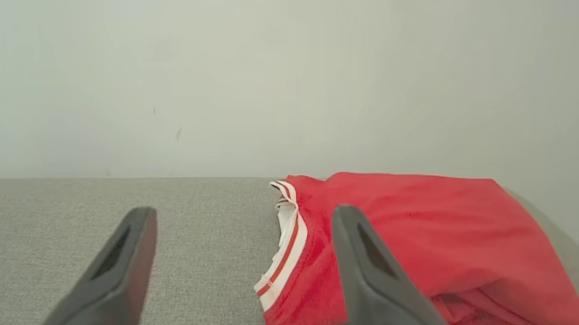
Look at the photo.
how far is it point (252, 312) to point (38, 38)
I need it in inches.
It's about 19.3in.
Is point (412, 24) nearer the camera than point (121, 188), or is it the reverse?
Point (121, 188).
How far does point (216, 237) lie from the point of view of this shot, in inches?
I'd say 15.2in.
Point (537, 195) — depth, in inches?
Its depth is about 28.5in.
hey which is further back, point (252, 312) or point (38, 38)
Point (38, 38).
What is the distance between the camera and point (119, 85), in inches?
I'd say 23.8in.
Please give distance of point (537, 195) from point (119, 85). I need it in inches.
Best guess: 25.9in.
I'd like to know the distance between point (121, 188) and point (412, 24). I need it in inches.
Roughly 16.6in in a straight line.
